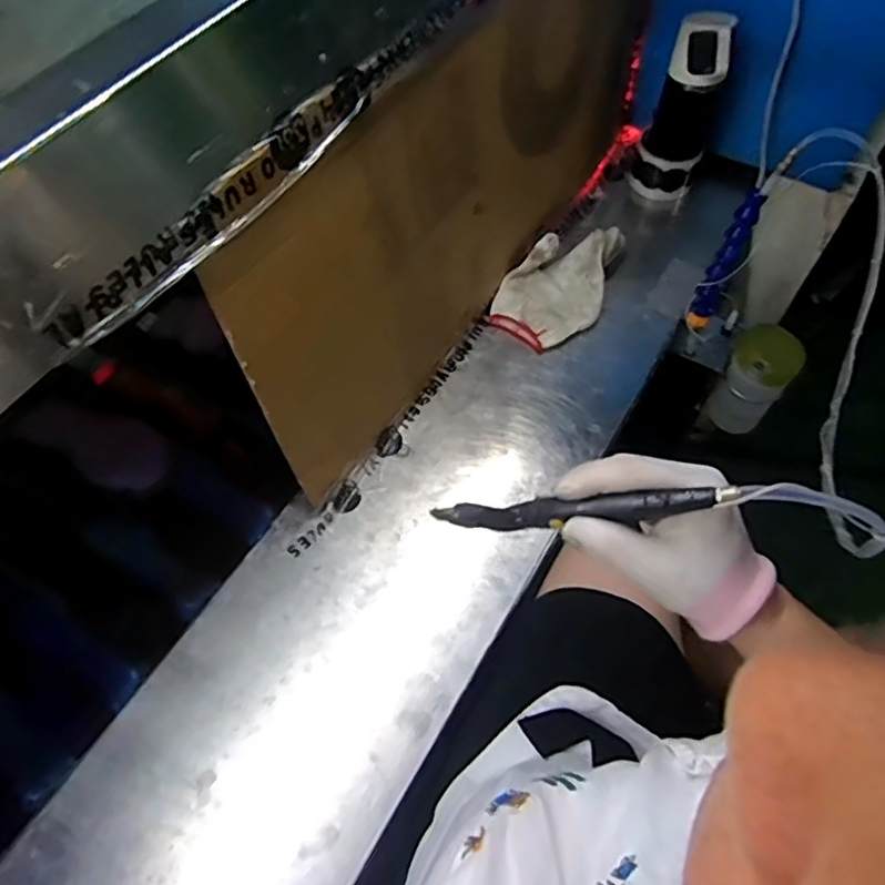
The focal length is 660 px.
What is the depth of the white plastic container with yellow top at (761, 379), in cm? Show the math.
Edge pixels: (788, 331), (712, 424)
True size across the view ≈ 15.1 cm
Apparent size = √((788 − 712)² + (424 − 331)²) = 120 px
Depth = focal length × true size ÷ apparent size = 660 × 15.1 ÷ 120 = 83.0 cm
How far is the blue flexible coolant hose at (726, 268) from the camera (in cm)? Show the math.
Edge pixels: (762, 191), (691, 329)
True size across the view ≈ 16.7 cm
Apparent size = √((762 − 691)² + (329 − 191)²) = 155 px
Depth = focal length × true size ÷ apparent size = 660 × 16.7 ÷ 155 = 71.1 cm
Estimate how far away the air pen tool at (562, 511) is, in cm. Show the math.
Edge pixels: (432, 517), (745, 495)
True size across the view ≈ 16.5 cm
Apparent size = √((745 − 432)² + (517 − 495)²) = 314 px
Depth = focal length × true size ÷ apparent size = 660 × 16.5 ÷ 314 = 34.7 cm
